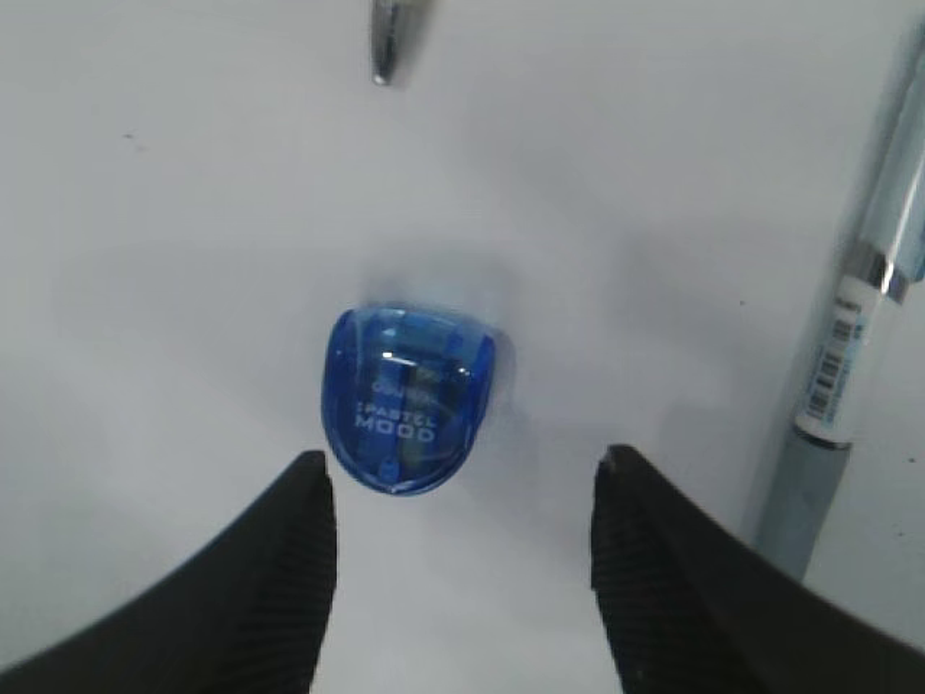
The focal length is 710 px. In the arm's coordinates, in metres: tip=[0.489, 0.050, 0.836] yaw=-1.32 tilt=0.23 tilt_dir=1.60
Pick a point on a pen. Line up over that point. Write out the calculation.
Pen: pixel (863, 326)
Where the gripper would land: (493, 374)
Gap right in the picture ≈ 0.072 m
Gap up in the picture ≈ 0.015 m
Picture right, in the arm's axes = (cos(yaw), sin(yaw)) = (cos(-1.32), sin(-1.32)) = (0.248, -0.969)
Picture up, in the arm's axes = (-sin(yaw), cos(yaw)) = (0.969, 0.248)
Move = gap right × picture right + gap up × picture up = 0.072 × (0.248, -0.969) + 0.015 × (0.969, 0.248) = (0.032, -0.066) m
New position = tip + move = (0.489, 0.050) + (0.032, -0.066) = (0.521, -0.016) m
Length of the move = √(0.032² + (-0.066)²) = 0.073 m
Lined up to begin with (within 0.02 m)? 0.073 ≥ 0.02, so no
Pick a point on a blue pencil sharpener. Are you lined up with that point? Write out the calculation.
Blue pencil sharpener: pixel (408, 401)
Where the gripper would land: (493, 374)
Gap right in the picture ≈ -0.017 m
Gap up in the picture ≈ -0.004 m
Picture right, in the arm's axes = (cos(yaw), sin(yaw)) = (cos(-1.32), sin(-1.32)) = (0.248, -0.969)
Picture up, in the arm's axes = (-sin(yaw), cos(yaw)) = (0.969, 0.248)
Move = gap right × picture right + gap up × picture up = -0.017 × (0.248, -0.969) + (-0.004) × (0.969, 0.248) = (-0.008, 0.015) m
New position = tip + move = (0.489, 0.050) + (-0.008, 0.015) = (0.481, 0.065) m
Length of the move = √((-0.008)² + 0.015²) = 0.017 m
Lined up (within 0.02 m)? 0.017 < 0.02, so yes
